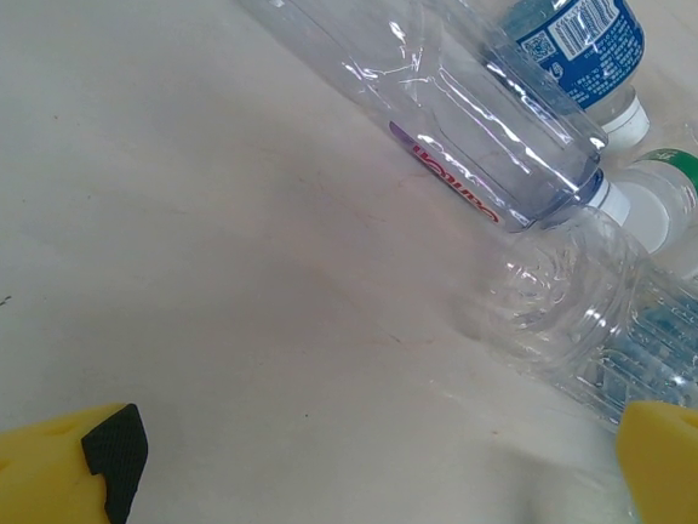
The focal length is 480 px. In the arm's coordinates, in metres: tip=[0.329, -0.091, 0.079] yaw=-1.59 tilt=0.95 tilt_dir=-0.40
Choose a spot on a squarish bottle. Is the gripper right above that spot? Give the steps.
Squarish bottle: at (584, 313)
Going straight down, the gripper lands at: (283, 436)
Offset right in the image ≈ 0.077 m
Offset up in the image ≈ 0.034 m
Image right, in the arm's axes = (cos(yaw), sin(yaw)) = (cos(-1.59), sin(-1.59)) = (-0.019, -1.000)
Image up, in the arm's axes = (-sin(yaw), cos(yaw)) = (1.000, -0.019)
Move = offset right × image right + offset up × image up = 0.077 × (-0.019, -1.000) + 0.034 × (1.000, -0.019) = (0.033, -0.078) m
New position = tip + move = (0.329, -0.091) + (0.033, -0.078) = (0.362, -0.169) m
Length of the move = √(0.033² + (-0.078)²) = 0.085 m
Lined up (within 0.02 m)? 0.085 ≥ 0.02, so no
